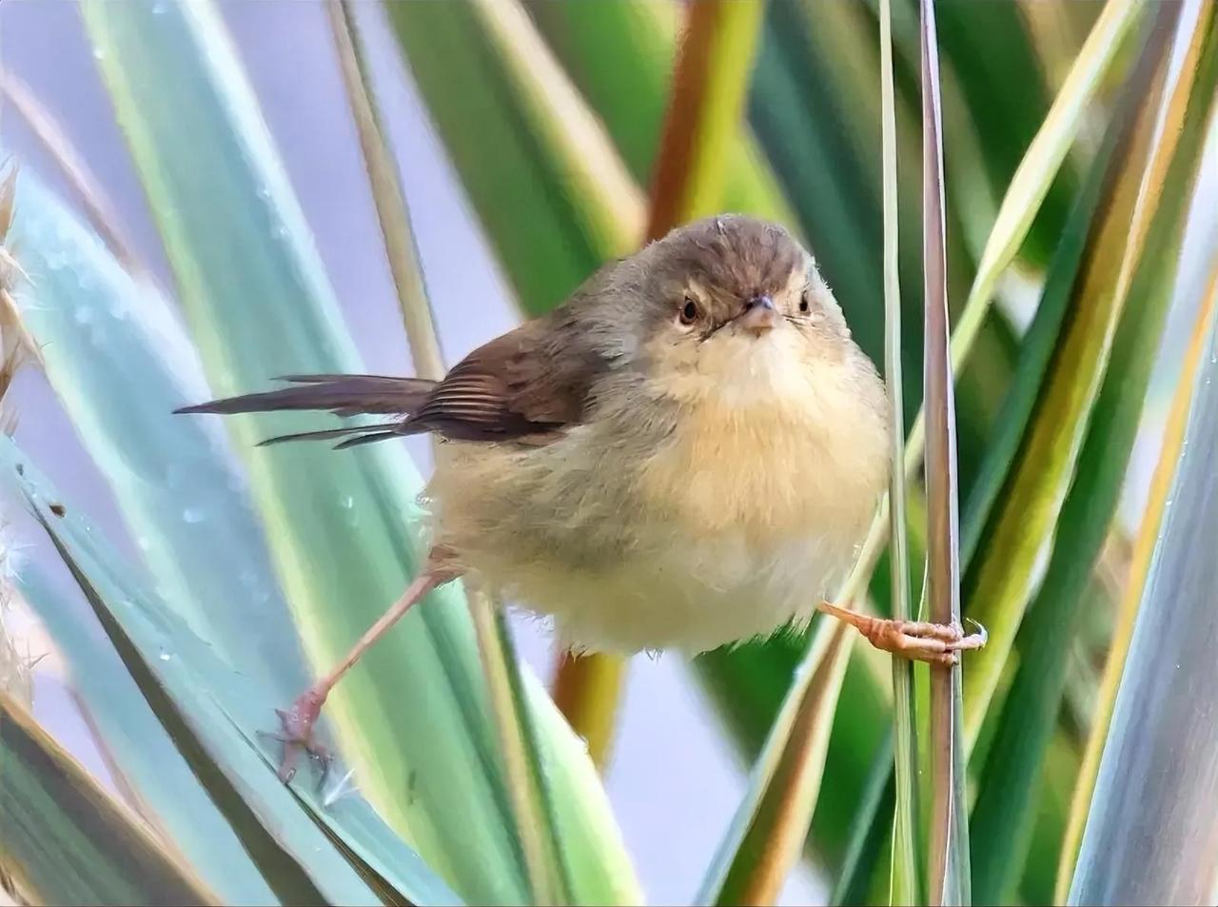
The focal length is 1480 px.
Q1. Which one is less deep in the scene, the green leaf at 431,363 or the bird at 646,458?
A1. Between the green leaf at 431,363 and the bird at 646,458, the lens is nearest to the bird.

Q2. Find the real distance, not the image one, between the bird at 646,458 and the green leaf at 431,363.
A2. The actual distance between the bird at 646,458 and the green leaf at 431,363 is close to 4.5 cm.

